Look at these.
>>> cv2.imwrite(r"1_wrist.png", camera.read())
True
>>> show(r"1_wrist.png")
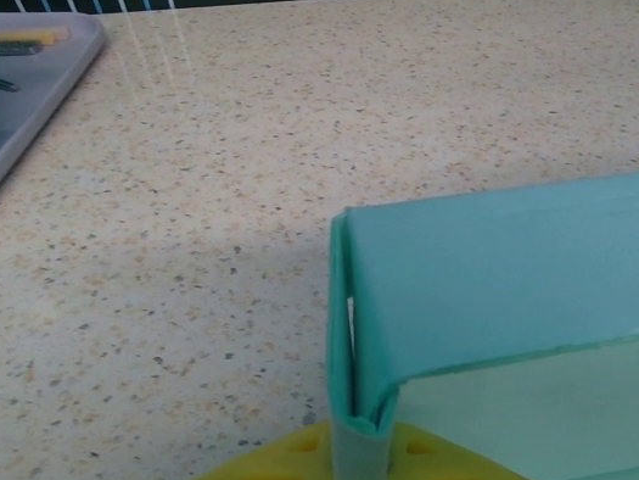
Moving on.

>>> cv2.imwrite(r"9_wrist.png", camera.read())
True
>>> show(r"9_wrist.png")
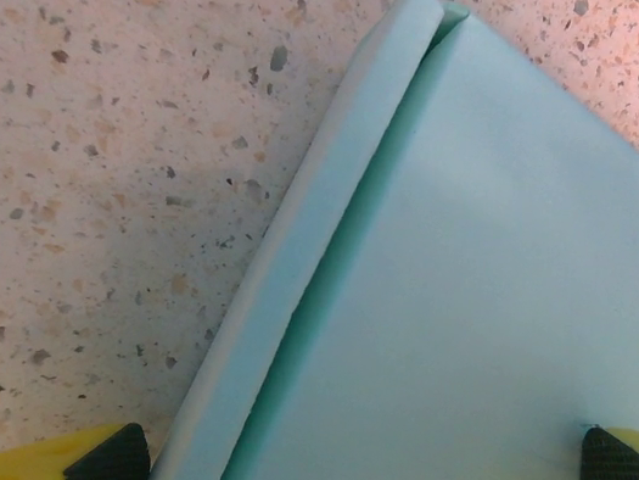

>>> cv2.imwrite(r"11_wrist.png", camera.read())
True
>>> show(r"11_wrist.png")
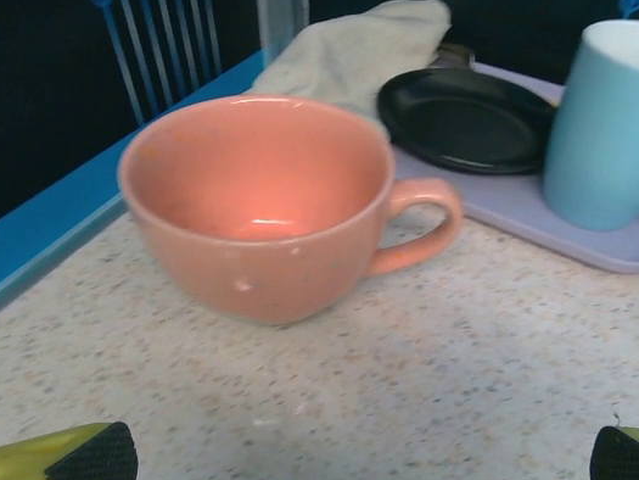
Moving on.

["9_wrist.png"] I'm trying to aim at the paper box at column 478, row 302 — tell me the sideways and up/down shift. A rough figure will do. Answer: Before approaching the paper box at column 478, row 302, the arm must first move 2 cm right and 3 cm up.
